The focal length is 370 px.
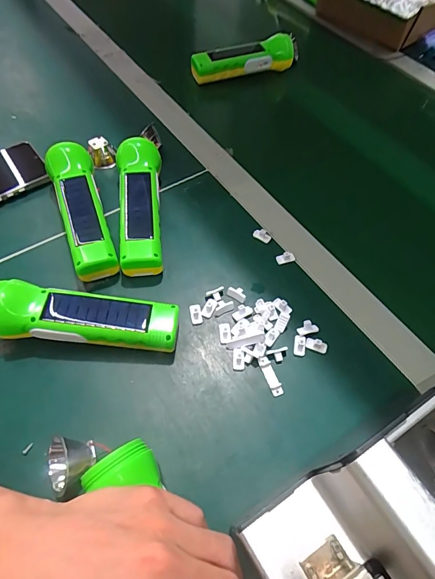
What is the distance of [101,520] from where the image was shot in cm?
21.5

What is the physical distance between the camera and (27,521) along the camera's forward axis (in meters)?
0.213

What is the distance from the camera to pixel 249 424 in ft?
1.038

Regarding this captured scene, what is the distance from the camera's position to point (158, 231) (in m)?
0.384

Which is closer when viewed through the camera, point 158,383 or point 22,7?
point 158,383

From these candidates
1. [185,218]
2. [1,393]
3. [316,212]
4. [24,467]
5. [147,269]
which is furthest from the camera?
[316,212]

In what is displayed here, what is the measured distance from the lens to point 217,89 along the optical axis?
0.627 meters

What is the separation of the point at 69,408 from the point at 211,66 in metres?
0.539

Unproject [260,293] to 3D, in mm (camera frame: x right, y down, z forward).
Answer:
(45, 4, 387)

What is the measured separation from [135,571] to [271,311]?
9.32 inches

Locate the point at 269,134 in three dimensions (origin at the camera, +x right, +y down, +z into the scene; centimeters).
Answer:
(10.8, -32.3, 76.9)

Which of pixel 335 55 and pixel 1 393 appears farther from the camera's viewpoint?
pixel 335 55

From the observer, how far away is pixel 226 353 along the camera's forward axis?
350mm

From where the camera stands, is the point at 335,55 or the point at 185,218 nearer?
the point at 185,218

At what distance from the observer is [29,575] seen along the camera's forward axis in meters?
0.190

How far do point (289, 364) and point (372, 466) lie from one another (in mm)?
176

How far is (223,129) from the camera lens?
0.725 m

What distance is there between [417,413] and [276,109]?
0.675m

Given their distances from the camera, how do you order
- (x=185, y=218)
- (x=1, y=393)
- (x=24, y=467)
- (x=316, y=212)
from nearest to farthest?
(x=24, y=467), (x=1, y=393), (x=185, y=218), (x=316, y=212)

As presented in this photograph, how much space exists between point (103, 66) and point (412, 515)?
75.4 cm

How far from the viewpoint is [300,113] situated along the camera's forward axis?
73.4cm

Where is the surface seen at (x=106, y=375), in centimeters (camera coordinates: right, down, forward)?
(-10.0, 7.7, 33.3)

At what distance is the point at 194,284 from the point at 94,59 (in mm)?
513
